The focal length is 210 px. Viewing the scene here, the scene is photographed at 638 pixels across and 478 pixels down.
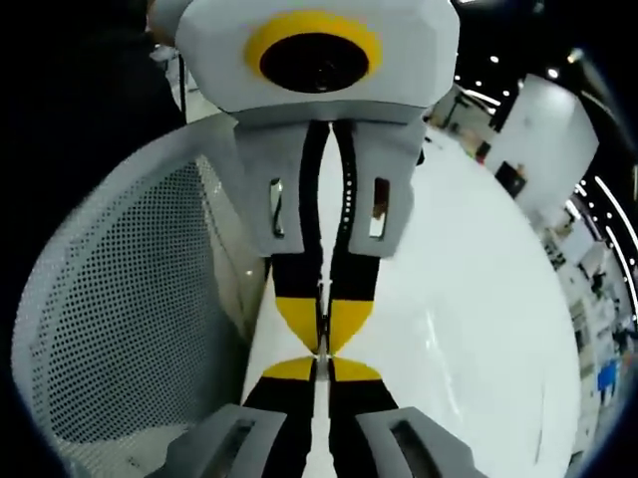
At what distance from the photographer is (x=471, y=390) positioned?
0.173m

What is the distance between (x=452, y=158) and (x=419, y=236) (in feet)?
2.671

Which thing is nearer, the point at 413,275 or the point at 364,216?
the point at 364,216

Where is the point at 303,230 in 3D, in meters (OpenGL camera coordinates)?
(-0.008, 0.012, -0.104)

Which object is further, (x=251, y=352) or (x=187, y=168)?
(x=251, y=352)

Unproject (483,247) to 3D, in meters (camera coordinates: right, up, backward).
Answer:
(0.372, 0.015, -0.374)

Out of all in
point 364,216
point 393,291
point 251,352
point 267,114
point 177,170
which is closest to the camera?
point 267,114

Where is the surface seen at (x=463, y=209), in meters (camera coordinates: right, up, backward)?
(0.380, 0.118, -0.461)

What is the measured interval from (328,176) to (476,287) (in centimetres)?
34.5

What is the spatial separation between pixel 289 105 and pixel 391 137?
0.145 feet

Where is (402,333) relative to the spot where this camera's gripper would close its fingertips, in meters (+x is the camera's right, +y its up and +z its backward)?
(0.082, -0.035, -0.089)

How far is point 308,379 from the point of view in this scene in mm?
79

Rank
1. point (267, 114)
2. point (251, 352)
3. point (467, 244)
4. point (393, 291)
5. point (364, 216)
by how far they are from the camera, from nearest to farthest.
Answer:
point (267, 114)
point (364, 216)
point (251, 352)
point (393, 291)
point (467, 244)

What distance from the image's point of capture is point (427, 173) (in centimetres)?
54.7

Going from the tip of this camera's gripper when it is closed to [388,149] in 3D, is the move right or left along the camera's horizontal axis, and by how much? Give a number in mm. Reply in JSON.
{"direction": "right", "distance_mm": 18}

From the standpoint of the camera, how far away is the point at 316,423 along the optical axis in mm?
142

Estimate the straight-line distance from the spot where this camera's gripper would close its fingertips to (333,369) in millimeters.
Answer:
38

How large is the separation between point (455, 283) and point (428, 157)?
23.95 inches

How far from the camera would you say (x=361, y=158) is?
0.085 meters

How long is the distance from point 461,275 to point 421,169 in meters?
0.394

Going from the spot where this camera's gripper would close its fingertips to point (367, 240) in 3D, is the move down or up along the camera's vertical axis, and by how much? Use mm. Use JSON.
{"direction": "up", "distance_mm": 62}

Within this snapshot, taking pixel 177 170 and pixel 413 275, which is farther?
pixel 413 275

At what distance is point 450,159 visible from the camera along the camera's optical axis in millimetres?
790

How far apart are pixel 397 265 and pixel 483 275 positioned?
0.210 metres

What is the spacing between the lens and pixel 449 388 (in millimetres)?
175

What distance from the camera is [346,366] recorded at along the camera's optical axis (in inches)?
3.59

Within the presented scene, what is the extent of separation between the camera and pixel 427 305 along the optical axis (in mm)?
247
